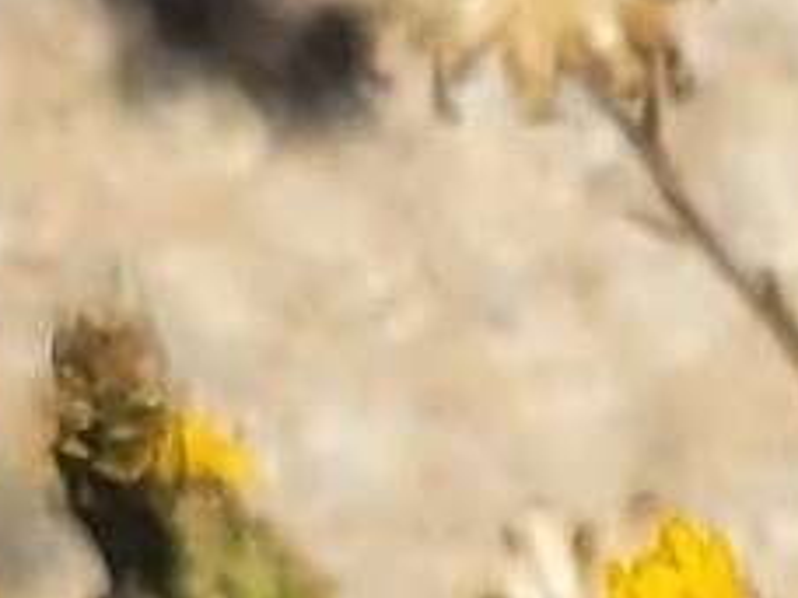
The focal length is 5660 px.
- Distance of the withered white flower at [551, 19] from the lens?
- 20.5 centimeters
